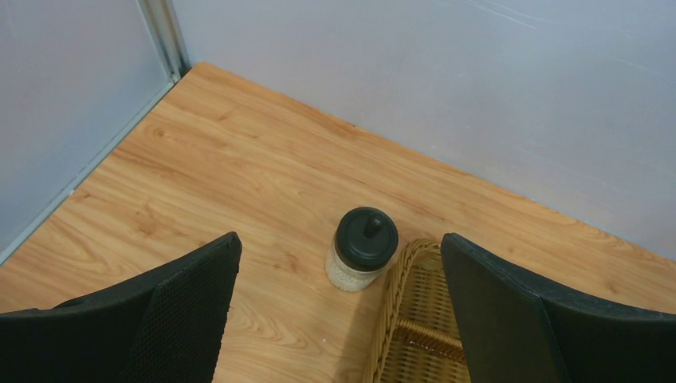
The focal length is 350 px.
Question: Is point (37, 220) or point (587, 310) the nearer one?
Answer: point (587, 310)

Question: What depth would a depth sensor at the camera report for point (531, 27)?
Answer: approx. 33.6cm

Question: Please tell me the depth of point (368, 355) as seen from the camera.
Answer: approx. 35.1cm

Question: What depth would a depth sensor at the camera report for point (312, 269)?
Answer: approx. 42.6cm

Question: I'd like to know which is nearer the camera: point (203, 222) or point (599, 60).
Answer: point (599, 60)

